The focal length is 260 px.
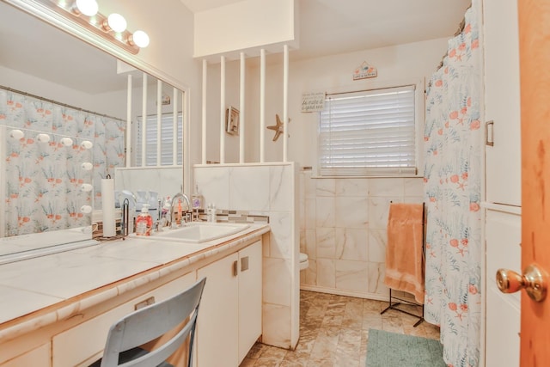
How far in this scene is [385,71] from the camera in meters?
2.51

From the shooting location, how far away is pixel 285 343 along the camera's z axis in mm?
1729

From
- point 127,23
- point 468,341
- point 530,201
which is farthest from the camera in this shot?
point 127,23

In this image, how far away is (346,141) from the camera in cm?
262

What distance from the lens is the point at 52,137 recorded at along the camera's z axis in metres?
1.09

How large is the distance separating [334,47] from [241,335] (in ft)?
8.46

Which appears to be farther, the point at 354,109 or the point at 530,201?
the point at 354,109

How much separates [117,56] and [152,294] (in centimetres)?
127

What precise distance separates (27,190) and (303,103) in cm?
233

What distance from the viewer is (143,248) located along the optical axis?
1.12m

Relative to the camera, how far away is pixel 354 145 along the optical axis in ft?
8.52

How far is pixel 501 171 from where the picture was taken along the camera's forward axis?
0.85 meters

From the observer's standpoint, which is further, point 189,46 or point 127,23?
point 189,46

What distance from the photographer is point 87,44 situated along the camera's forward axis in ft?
4.11

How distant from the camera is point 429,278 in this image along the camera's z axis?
1828 mm

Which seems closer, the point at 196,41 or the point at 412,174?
the point at 196,41

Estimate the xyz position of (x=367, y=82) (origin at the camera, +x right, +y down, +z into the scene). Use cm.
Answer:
(92, -100, 255)

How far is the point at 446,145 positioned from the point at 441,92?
419 millimetres

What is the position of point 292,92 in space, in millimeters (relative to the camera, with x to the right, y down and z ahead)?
(193, -1000, 2807)

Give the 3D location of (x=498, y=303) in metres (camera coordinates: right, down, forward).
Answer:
(0.78, 0.42, 0.89)

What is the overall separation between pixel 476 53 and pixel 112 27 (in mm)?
1750

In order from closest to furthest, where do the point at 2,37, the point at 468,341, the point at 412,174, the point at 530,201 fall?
the point at 530,201 → the point at 2,37 → the point at 468,341 → the point at 412,174

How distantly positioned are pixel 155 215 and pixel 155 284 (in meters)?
0.76
